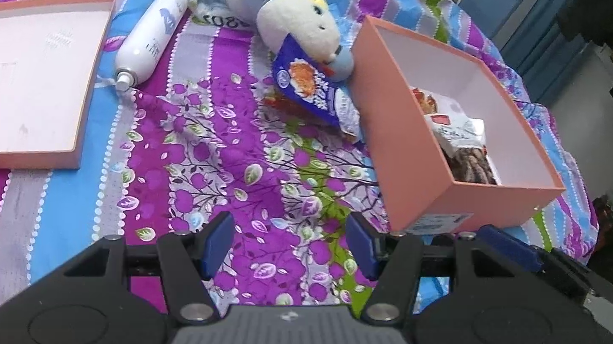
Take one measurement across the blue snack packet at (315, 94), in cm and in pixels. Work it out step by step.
Real size ~ 15.5 cm
Opposite edges: (277, 55), (357, 138)
Apparent size = sqrt((357 - 277)**2 + (138 - 55)**2) = 115 px
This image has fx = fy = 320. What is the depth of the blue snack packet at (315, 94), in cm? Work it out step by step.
Depth = focal length * real size / apparent size = 320 * 15.5 / 115 = 43.1 cm
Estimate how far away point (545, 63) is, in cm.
174.1
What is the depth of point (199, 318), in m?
0.057
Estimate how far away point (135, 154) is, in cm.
31.7
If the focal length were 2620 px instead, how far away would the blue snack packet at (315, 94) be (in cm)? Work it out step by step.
Depth = focal length * real size / apparent size = 2620 * 15.5 / 115 = 353.1 cm
